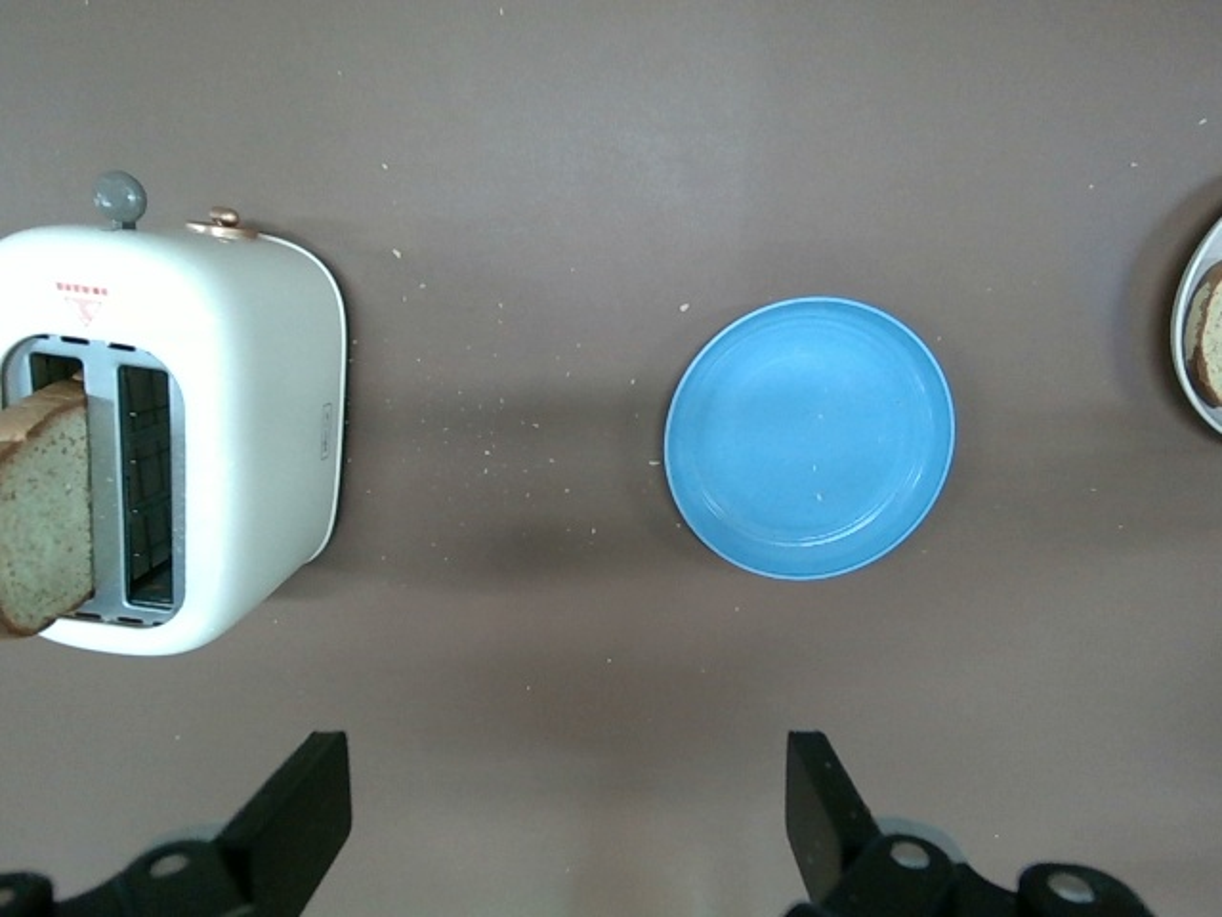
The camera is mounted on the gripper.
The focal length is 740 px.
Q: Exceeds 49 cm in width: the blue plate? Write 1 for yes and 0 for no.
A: 0
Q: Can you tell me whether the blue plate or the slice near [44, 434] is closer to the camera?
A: The slice
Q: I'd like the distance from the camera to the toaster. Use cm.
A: 35.2 cm
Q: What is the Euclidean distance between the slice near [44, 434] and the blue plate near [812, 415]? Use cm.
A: 43.8 cm
